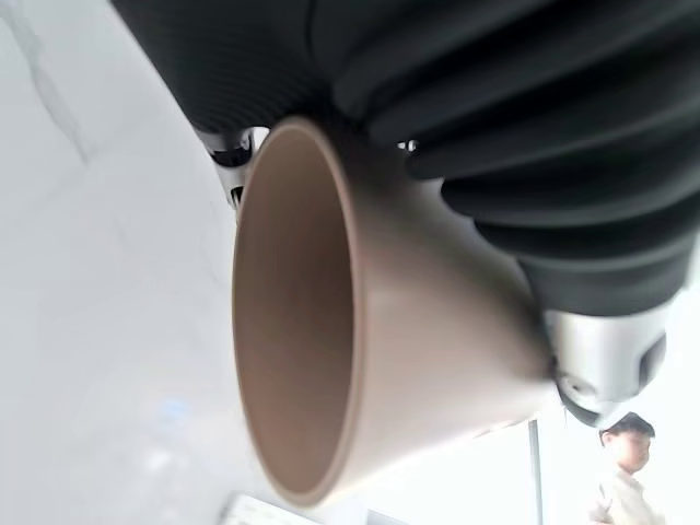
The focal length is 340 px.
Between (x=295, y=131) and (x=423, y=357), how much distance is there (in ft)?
0.20

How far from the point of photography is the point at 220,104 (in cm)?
7.7

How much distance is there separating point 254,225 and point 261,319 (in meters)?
0.04

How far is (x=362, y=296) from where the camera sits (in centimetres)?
6.4

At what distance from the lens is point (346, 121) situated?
0.252 ft

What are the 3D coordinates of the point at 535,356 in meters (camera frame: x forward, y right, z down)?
(0.087, 0.045, 0.018)

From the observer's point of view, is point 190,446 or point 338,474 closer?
point 338,474

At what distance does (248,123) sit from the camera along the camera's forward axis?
85 millimetres

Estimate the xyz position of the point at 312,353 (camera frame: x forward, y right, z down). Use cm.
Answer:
(13.4, -1.7, 2.8)

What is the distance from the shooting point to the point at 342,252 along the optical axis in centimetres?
13.0

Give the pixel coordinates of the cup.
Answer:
(362, 328)

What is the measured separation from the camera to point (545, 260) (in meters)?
0.06

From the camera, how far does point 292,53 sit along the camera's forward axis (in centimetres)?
6.1

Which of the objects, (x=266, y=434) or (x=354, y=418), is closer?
(x=354, y=418)

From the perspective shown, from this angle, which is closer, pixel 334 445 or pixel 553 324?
pixel 553 324

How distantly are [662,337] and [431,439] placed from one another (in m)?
0.05

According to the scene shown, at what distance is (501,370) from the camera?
0.08 metres

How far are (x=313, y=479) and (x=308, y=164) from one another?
9.0cm
